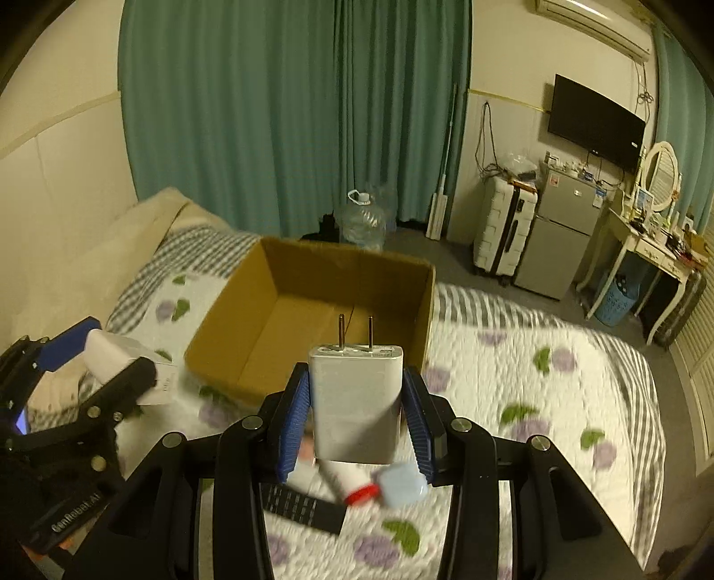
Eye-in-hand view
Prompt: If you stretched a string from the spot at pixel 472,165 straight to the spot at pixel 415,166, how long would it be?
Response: 0.42 m.

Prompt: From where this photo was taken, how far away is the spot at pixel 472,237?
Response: 1.91 m.

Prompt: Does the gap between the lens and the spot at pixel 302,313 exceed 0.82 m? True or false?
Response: False.

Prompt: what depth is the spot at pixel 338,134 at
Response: 1.84 m.

